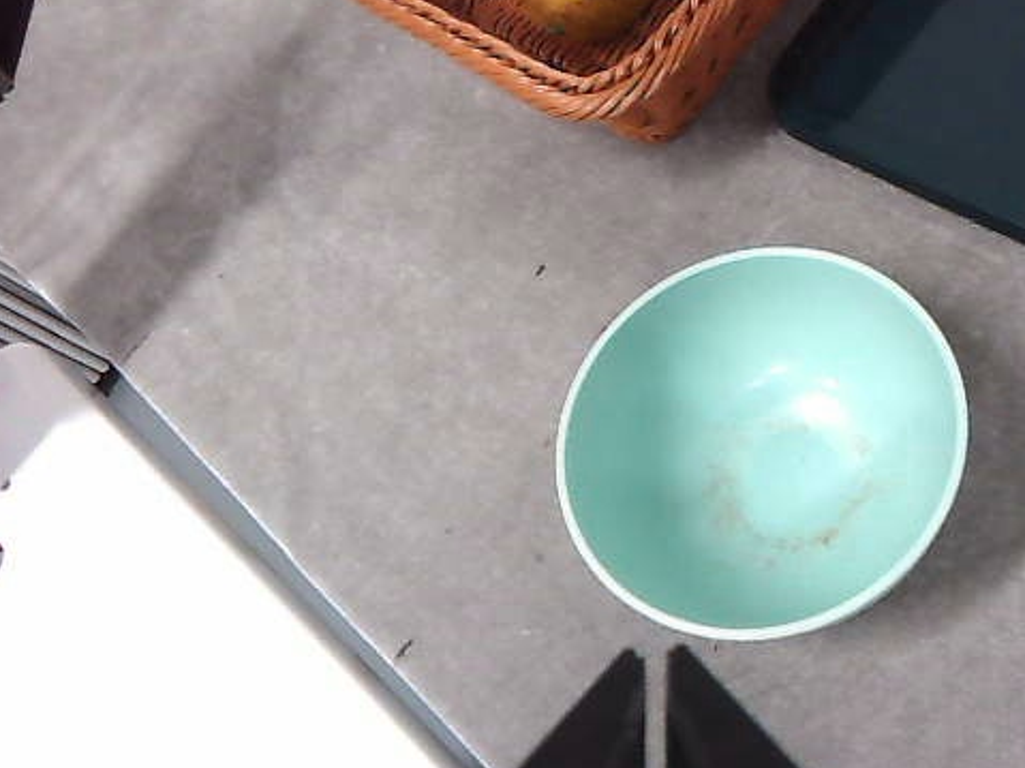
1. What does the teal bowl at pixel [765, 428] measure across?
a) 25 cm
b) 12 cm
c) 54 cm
b)
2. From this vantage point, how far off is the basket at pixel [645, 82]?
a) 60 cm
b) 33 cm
b)
